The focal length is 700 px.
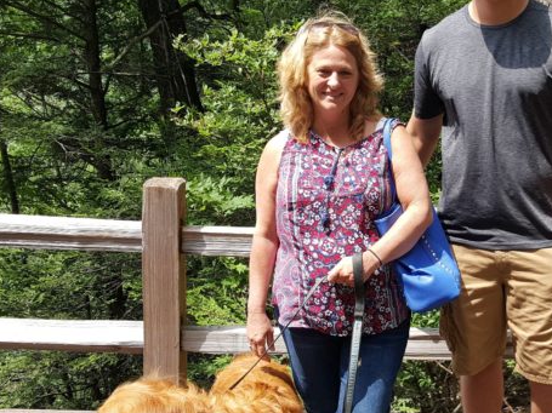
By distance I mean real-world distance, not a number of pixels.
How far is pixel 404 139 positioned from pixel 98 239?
1756mm

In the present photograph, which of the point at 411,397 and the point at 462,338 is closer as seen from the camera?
the point at 462,338

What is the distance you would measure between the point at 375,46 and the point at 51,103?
7.54 m

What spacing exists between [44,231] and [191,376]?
5159 millimetres

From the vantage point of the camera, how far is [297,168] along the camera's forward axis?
2.70 metres

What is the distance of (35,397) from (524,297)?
10.2m

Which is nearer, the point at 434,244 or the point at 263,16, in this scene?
the point at 434,244

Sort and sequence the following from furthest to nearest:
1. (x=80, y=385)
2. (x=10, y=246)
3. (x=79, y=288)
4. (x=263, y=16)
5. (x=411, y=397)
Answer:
1. (x=80, y=385)
2. (x=79, y=288)
3. (x=263, y=16)
4. (x=411, y=397)
5. (x=10, y=246)

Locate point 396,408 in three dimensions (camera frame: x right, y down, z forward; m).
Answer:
(0.98, 1.65, 5.64)

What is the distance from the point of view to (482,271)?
280 centimetres

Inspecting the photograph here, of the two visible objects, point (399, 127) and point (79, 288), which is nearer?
point (399, 127)

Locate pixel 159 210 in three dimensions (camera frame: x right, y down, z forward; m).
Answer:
(-0.54, 0.02, 3.55)

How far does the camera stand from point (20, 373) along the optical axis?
11000 millimetres

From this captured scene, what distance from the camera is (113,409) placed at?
231 cm

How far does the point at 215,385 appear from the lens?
2847mm

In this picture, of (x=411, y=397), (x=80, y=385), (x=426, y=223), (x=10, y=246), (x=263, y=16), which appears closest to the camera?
(x=426, y=223)

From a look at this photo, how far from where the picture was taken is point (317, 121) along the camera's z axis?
2.73m

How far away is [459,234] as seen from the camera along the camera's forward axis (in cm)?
287

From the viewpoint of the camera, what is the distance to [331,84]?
102 inches

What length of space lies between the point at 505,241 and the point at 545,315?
1.11 feet

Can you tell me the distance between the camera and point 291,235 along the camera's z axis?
274 cm

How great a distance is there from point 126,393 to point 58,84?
35.4ft

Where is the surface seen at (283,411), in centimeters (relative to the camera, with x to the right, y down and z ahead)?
(4, 80, 279)
